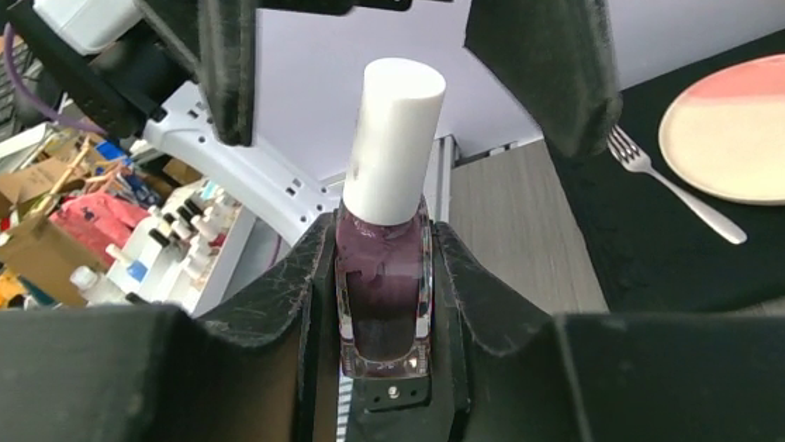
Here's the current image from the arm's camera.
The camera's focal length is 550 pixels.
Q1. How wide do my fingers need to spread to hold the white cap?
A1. About 0.6 inches.

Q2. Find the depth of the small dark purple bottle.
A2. About 4.4 inches.

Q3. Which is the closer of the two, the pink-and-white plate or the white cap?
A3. The white cap.

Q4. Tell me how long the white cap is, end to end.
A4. About 1.3 inches.

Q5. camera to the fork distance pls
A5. About 21.4 inches.

